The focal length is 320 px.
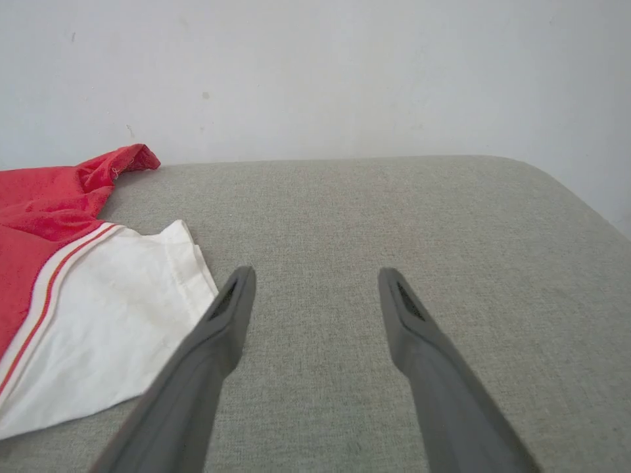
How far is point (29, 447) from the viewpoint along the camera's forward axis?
140mm

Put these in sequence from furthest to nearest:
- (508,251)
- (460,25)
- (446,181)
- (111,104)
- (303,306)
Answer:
(111,104) → (460,25) → (446,181) → (508,251) → (303,306)

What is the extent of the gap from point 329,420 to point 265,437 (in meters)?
0.033

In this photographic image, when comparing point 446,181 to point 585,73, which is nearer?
point 446,181

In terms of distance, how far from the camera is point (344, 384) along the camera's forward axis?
0.172 meters

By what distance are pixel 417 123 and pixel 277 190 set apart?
27.8cm

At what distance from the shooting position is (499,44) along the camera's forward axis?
43.1 cm

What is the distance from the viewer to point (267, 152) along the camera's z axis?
0.520 meters

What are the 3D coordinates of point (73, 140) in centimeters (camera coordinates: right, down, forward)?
(-37.3, -14.7, 50.4)

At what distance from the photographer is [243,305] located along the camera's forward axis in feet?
0.307

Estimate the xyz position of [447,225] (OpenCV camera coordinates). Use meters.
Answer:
(0.121, -0.011, 0.294)

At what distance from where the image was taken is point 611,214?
1.954 feet

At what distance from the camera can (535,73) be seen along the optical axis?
452 millimetres

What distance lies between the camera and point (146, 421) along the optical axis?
0.192 ft

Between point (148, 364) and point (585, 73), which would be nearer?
point (148, 364)

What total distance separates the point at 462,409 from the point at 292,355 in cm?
13.3

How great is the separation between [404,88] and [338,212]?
0.265 meters

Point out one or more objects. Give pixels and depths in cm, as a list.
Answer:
- white wall (321, 71): 45.2 cm
- white sleeve (117, 341): 18.1 cm
